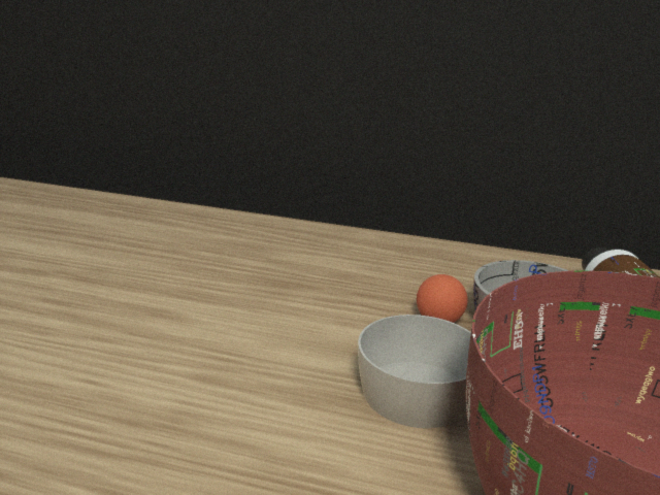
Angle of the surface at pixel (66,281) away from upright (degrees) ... 90
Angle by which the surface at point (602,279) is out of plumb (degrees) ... 1
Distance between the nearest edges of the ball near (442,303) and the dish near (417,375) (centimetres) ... 4.5
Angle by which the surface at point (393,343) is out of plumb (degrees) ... 10
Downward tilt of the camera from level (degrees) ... 23
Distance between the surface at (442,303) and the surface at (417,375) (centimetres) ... 7.6
